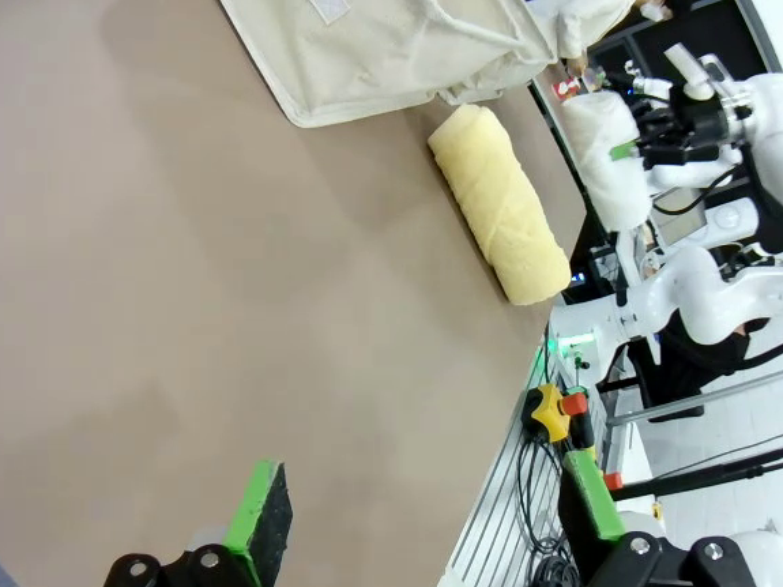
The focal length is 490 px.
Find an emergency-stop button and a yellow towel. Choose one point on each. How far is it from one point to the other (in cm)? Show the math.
Emergency-stop button: at (548, 409), depth ≈ 81.6 cm
Yellow towel: at (499, 200), depth ≈ 48.9 cm
Gap in the image plane ≈ 30.0 cm
Depth gap = 81.6 - 48.9 = 32.7 cm
Total distance = √(gap in the image plane² + depth gap²) = √(30.0² + 32.7²) = 44.4 cm
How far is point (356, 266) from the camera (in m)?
0.35
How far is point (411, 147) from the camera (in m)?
0.47
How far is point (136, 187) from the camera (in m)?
0.22
